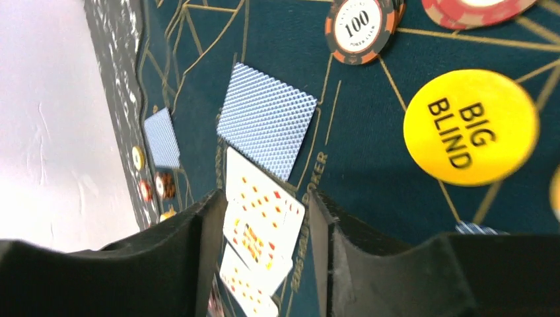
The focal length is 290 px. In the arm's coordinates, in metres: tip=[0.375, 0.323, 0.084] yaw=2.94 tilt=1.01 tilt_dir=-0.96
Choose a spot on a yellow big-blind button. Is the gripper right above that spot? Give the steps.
Yellow big-blind button: pixel (471, 127)
Going straight down, the gripper lands at: (332, 174)
Gap right in the picture: about 0.074 m
Gap up in the picture: about 0.038 m
Picture right, in the arm's axes = (cos(yaw), sin(yaw)) = (cos(2.94), sin(2.94)) = (-0.980, 0.200)
Picture up, in the arm's axes = (-sin(yaw), cos(yaw)) = (-0.200, -0.980)
Move = gap right * picture right + gap up * picture up = 0.074 * (-0.980, 0.200) + 0.038 * (-0.200, -0.980) = (-0.080, -0.022) m
Goal = tip + move = (0.375, 0.323) + (-0.080, -0.022) = (0.295, 0.301) m
Length of the move = sqrt((-0.080)^2 + (-0.022)^2) = 0.083 m
Lined up (within 0.02 m)? 0.083 >= 0.02, so no
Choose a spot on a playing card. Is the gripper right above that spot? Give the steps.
Playing card: pixel (242, 284)
Going straight down, the gripper lands at: (332, 174)
Gap right in the picture: about -0.117 m
Gap up in the picture: about -0.151 m
Picture right, in the arm's axes = (cos(yaw), sin(yaw)) = (cos(2.94), sin(2.94)) = (-0.980, 0.200)
Picture up, in the arm's axes = (-sin(yaw), cos(yaw)) = (-0.200, -0.980)
Move = gap right * picture right + gap up * picture up = -0.117 * (-0.980, 0.200) + (-0.151) * (-0.200, -0.980) = (0.145, 0.125) m
Goal = tip + move = (0.375, 0.323) + (0.145, 0.125) = (0.520, 0.448) m
Length of the move = sqrt(0.145^2 + 0.125^2) = 0.191 m
Lined up (within 0.02 m)? 0.191 >= 0.02, so no
